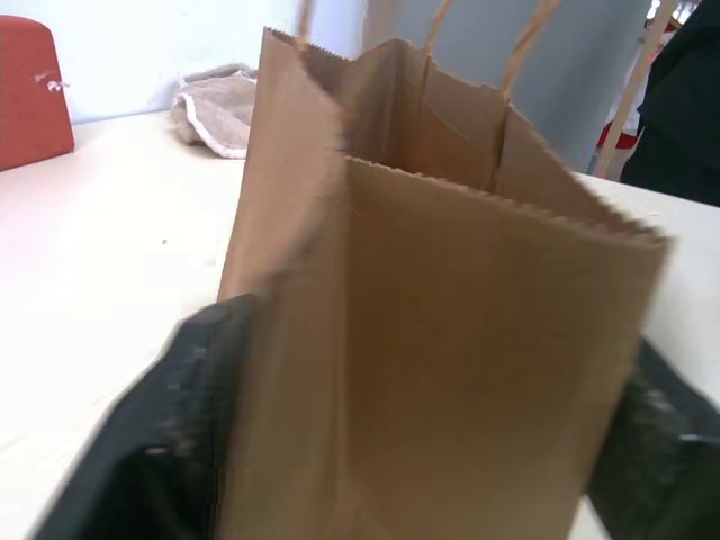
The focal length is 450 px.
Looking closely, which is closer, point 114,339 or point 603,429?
point 603,429

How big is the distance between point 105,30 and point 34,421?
18.40 inches

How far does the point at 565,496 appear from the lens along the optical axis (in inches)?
2.77

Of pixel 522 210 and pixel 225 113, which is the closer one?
pixel 522 210

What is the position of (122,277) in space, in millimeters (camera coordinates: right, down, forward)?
(-149, 3, 276)

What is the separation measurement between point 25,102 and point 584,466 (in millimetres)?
482

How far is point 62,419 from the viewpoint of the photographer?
0.622 ft

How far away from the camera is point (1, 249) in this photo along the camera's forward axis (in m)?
0.286

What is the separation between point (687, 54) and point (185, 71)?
880mm

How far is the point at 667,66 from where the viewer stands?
82.4 cm

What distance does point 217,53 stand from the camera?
2.007ft

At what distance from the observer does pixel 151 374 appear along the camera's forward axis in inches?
2.71

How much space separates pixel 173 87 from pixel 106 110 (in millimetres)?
96

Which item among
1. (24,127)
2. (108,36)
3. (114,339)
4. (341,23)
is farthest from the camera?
(341,23)

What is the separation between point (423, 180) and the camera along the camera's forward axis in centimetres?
6.5

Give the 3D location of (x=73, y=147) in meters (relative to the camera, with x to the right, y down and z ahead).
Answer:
(-0.280, -0.123, 0.429)

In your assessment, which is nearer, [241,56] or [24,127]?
[24,127]

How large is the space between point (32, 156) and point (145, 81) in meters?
0.202

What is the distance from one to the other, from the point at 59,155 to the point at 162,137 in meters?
0.106

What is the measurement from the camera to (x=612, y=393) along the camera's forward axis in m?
0.063

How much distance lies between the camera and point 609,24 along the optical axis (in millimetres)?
845

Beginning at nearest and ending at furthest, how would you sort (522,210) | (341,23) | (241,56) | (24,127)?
(522,210) < (24,127) < (241,56) < (341,23)

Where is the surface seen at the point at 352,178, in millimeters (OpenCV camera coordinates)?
(-1, -15, 71)
